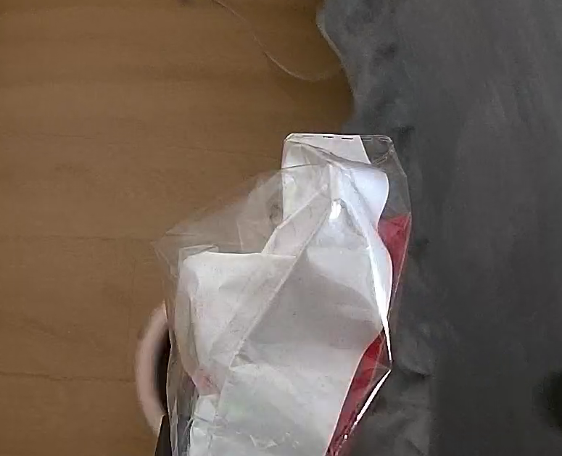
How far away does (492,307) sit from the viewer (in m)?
0.28

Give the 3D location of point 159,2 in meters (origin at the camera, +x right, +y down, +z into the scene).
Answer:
(-0.198, -0.423, 0.725)

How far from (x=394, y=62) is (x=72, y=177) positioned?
444mm

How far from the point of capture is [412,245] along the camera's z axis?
39.1cm

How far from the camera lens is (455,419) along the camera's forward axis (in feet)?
0.97

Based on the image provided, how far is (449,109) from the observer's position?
34.2 centimetres

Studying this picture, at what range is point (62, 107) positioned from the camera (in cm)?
60.9

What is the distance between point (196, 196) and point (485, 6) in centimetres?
44.9

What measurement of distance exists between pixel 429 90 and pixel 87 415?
0.53 metres

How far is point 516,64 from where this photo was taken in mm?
265

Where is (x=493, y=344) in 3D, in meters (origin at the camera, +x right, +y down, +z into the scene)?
(0.146, 0.071, 0.270)

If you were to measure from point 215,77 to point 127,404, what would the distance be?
20.13 inches

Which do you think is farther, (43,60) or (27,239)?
(43,60)

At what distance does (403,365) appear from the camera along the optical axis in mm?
376

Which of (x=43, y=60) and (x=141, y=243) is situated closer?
(x=141, y=243)

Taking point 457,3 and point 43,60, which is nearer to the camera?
point 457,3

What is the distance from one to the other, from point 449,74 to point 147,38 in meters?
0.54

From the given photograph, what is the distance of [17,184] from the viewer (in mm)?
552

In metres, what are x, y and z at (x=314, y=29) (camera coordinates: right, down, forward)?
(0.075, -0.379, 0.791)

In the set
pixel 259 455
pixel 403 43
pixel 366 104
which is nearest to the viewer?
pixel 259 455

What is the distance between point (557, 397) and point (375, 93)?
346 mm

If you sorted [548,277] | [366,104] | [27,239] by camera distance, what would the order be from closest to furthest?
[548,277], [366,104], [27,239]

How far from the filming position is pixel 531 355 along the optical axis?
0.24 meters
